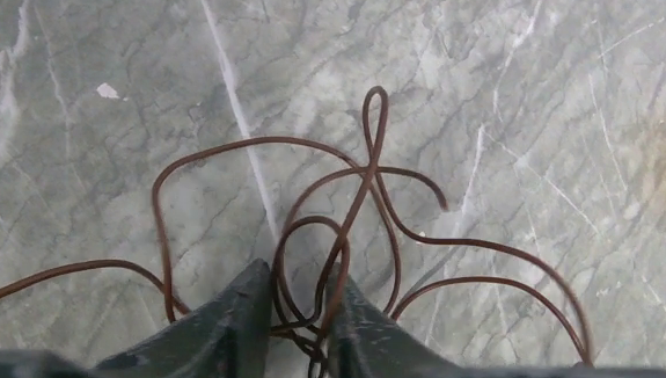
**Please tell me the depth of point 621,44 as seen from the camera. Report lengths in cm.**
Close to 20.8cm.

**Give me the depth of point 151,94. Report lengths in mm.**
I'd estimate 141mm.

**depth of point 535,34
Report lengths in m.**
Somewhere near 0.192m.

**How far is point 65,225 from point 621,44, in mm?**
Around 216mm, point to point.

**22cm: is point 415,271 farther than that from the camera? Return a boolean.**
False

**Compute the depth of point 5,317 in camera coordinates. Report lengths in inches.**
It's roughly 5.0in from the lens.

